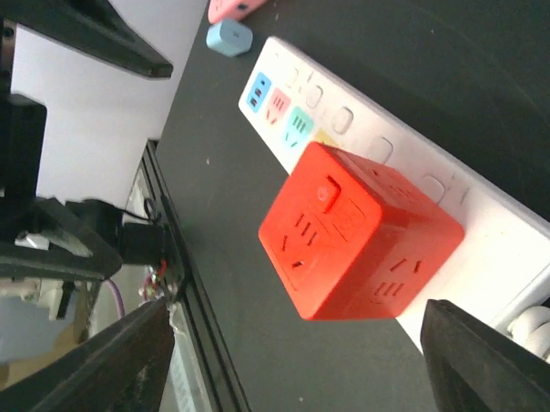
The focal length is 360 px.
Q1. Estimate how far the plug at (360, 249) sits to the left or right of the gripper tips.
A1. right by 2.3 centimeters

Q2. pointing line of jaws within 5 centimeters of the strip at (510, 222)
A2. no

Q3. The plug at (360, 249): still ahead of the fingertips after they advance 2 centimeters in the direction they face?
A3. yes

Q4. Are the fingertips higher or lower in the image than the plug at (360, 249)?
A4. lower

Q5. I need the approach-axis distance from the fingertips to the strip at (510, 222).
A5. 5.4 centimeters

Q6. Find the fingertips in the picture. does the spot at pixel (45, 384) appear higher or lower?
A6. lower

